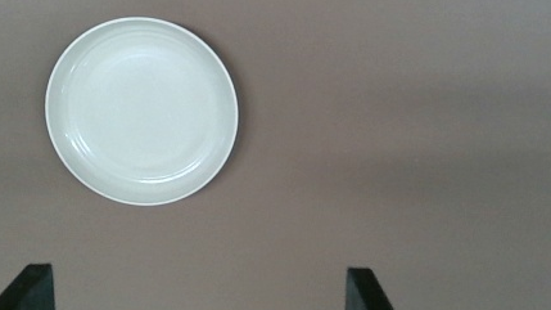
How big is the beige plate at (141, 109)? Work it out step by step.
Physical size ~ 20.0 cm
Edge pixels: (68, 48), (215, 174)
Size in the image = sqrt((215 - 68)**2 + (174 - 48)**2) = 194 px
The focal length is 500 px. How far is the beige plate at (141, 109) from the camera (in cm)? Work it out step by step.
Depth = focal length * physical size / size in the image = 500 * 20.0 / 194 = 51.5 cm
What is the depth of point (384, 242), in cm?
55.7
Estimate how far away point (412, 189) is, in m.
0.543
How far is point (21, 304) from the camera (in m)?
0.127
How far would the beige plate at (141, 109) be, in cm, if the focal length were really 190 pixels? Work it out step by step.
Depth = focal length * physical size / size in the image = 190 * 20.0 / 194 = 19.6 cm
